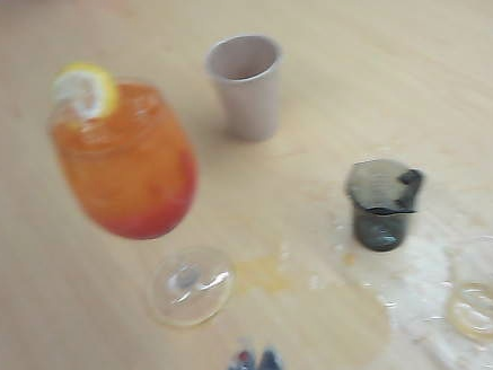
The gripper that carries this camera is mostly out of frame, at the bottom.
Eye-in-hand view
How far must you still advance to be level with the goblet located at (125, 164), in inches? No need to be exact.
7 in.
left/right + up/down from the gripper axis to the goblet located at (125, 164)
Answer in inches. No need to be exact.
4 in left; 3 in down.
